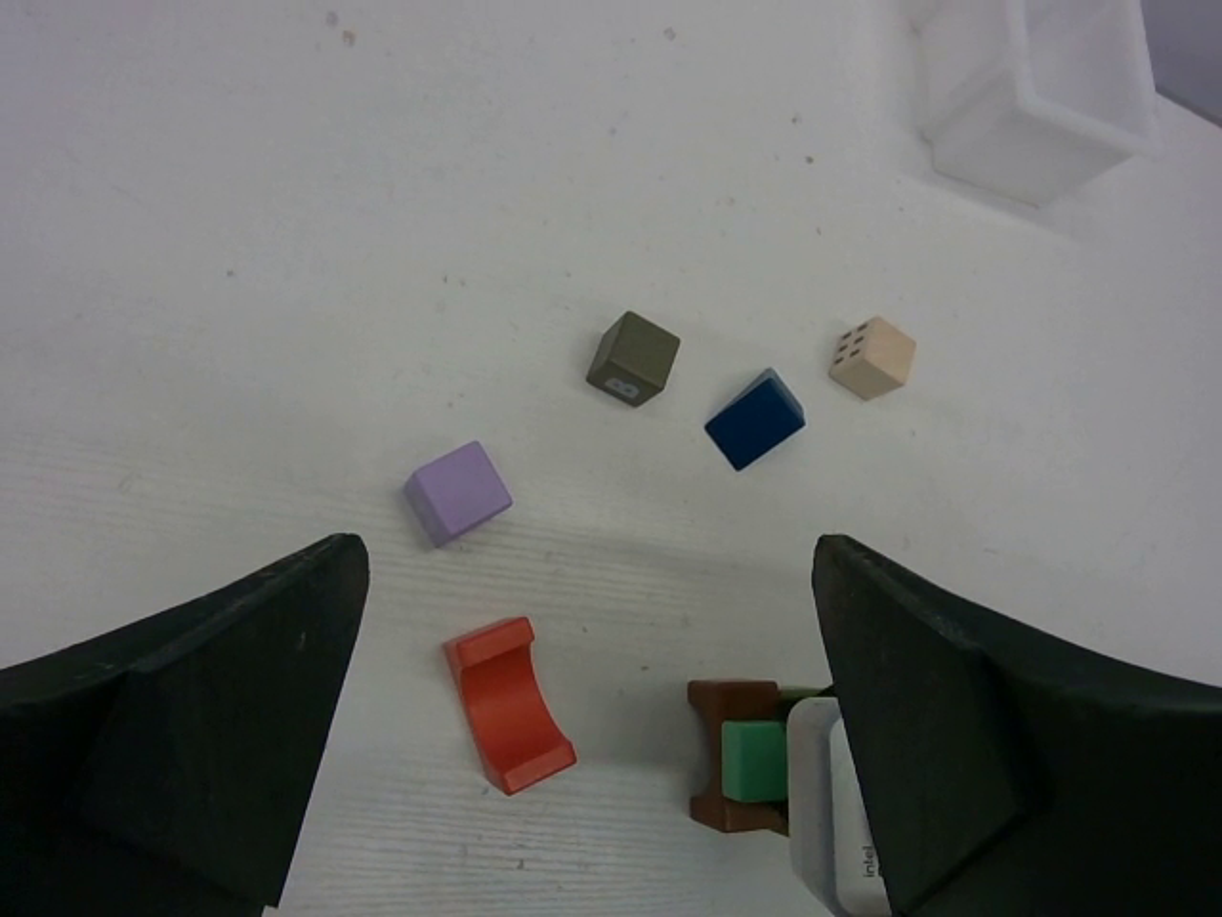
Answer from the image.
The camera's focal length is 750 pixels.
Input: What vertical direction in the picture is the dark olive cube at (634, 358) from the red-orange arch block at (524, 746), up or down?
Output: up
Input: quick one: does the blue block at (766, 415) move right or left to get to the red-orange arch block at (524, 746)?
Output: left
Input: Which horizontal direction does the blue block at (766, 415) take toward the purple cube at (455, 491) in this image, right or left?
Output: left
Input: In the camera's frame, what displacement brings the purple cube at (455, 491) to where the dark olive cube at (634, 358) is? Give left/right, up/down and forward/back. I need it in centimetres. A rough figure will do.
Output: 7 cm to the right, 6 cm up and 5 cm forward
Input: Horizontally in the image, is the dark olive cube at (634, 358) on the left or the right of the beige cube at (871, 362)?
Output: left
